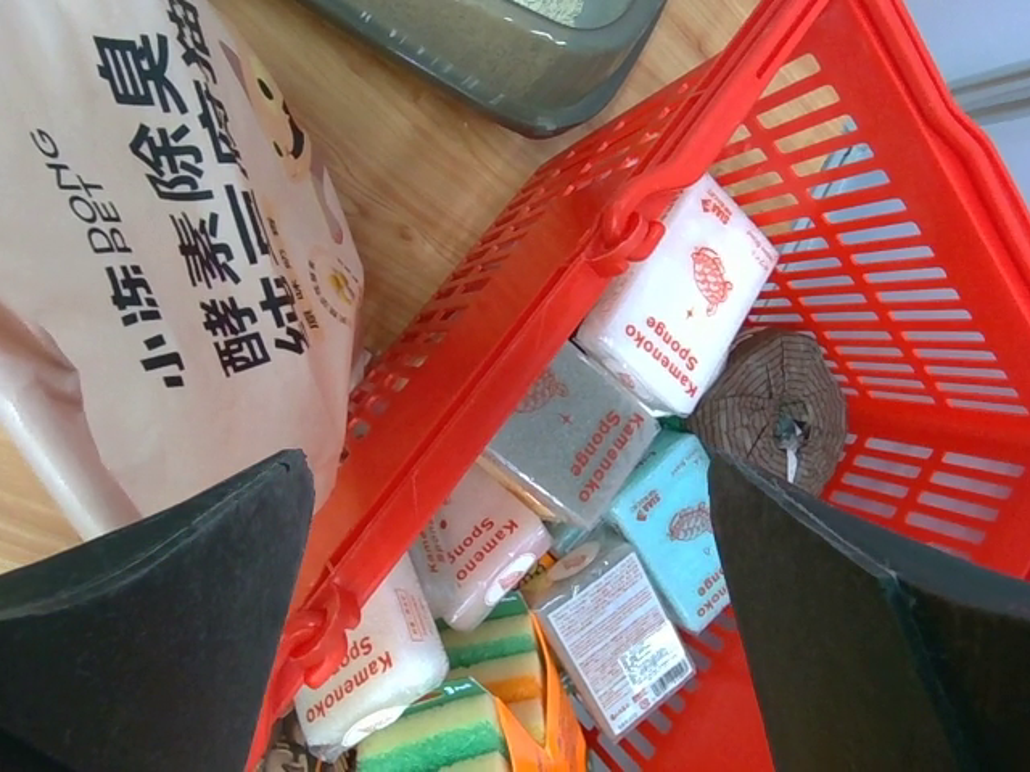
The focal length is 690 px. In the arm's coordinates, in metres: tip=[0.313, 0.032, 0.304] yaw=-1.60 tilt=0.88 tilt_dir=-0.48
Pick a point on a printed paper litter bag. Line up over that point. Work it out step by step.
Printed paper litter bag: pixel (87, 200)
Spot straight below the gripper: (347, 400)
Error right in the picture ≈ -0.076 m
Error up in the picture ≈ 0.062 m
Picture right, in the arm's axes = (cos(yaw), sin(yaw)) = (cos(-1.60), sin(-1.60)) = (-0.029, -1.000)
Picture up, in the arm's axes = (-sin(yaw), cos(yaw)) = (1.000, -0.029)
Move = error right × picture right + error up × picture up = -0.076 × (-0.029, -1.000) + 0.062 × (1.000, -0.029) = (0.064, 0.074) m
Target = tip + move = (0.313, 0.032) + (0.064, 0.074) = (0.377, 0.106) m
Length of the move = √(0.064² + 0.074²) = 0.098 m
Lined up already (within 0.02 m)? 0.098 ≥ 0.02, so no
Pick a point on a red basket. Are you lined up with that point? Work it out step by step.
Red basket: pixel (818, 119)
Spot straight below the gripper: (347, 400)
Error right in the picture ≈ 0.205 m
Error up in the picture ≈ 0.116 m
Picture right, in the arm's axes = (cos(yaw), sin(yaw)) = (cos(-1.60), sin(-1.60)) = (-0.029, -1.000)
Picture up, in the arm's axes = (-sin(yaw), cos(yaw)) = (1.000, -0.029)
Move = error right × picture right + error up × picture up = 0.205 × (-0.029, -1.000) + 0.116 × (1.000, -0.029) = (0.110, -0.208) m
Target = tip + move = (0.313, 0.032) + (0.110, -0.208) = (0.423, -0.176) m
Length of the move = √(0.110² + (-0.208)²) = 0.235 m
Lined up (within 0.02 m)? 0.235 ≥ 0.02, so no
